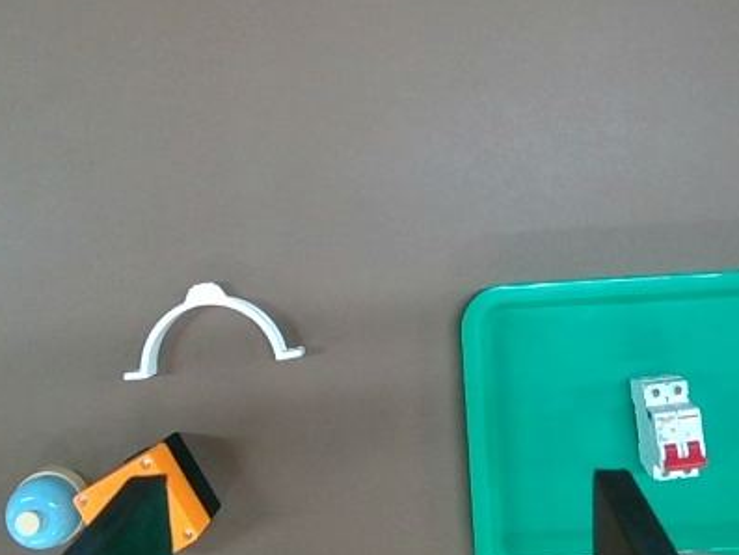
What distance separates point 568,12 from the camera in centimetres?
58.6

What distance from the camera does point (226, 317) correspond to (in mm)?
638

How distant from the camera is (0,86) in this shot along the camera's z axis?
2.111 ft

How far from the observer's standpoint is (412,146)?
60.9cm

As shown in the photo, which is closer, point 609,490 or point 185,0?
point 609,490

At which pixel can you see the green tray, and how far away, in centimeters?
(537, 518), 62.2 centimeters

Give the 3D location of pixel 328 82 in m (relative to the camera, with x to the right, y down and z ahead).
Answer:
(-0.035, -0.167, 0.613)

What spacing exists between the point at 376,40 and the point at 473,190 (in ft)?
0.504

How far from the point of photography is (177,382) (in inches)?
25.45

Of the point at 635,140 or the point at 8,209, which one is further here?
the point at 8,209

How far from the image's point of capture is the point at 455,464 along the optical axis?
2.053 ft

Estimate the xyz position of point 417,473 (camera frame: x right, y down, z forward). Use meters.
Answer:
(0.043, 0.167, 0.630)

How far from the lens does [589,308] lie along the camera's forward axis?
23.72 inches

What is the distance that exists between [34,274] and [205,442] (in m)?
0.209

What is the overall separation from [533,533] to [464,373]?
0.156 metres

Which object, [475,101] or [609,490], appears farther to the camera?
[475,101]

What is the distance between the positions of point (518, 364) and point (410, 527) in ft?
0.554

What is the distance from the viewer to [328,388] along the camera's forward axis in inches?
24.91
